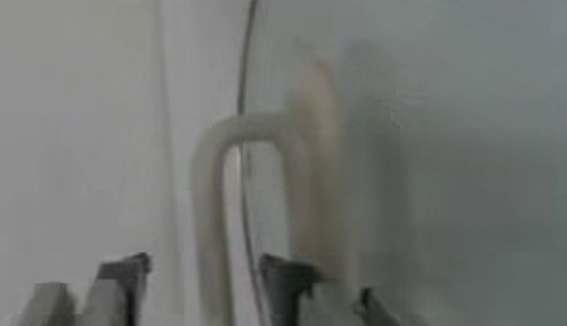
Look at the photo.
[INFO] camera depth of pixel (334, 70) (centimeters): 27.8
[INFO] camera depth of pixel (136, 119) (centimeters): 51.8
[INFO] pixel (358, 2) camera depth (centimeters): 24.2
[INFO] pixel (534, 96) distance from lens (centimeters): 17.6
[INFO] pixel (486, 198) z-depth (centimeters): 19.8
